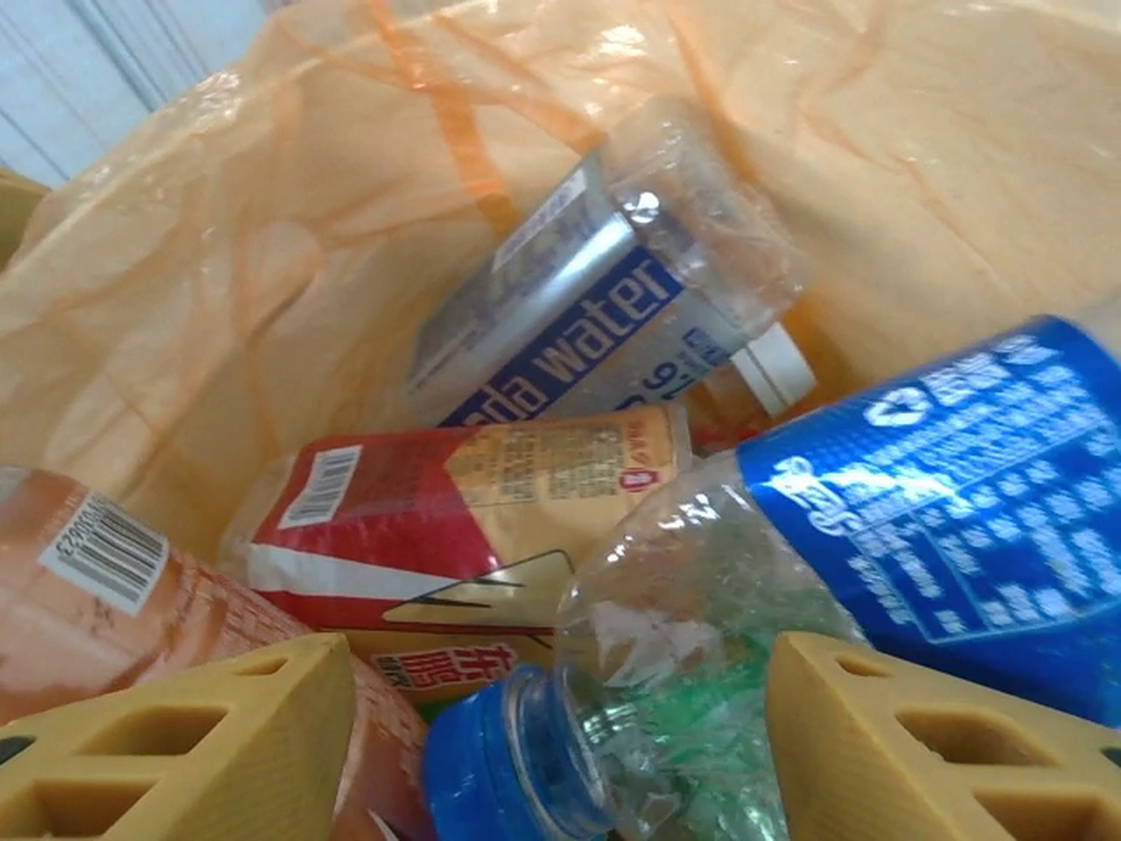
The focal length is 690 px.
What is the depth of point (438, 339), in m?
0.184
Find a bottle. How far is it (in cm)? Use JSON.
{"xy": [655, 263], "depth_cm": 15.1}
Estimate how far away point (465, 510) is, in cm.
13.5
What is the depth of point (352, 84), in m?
0.156
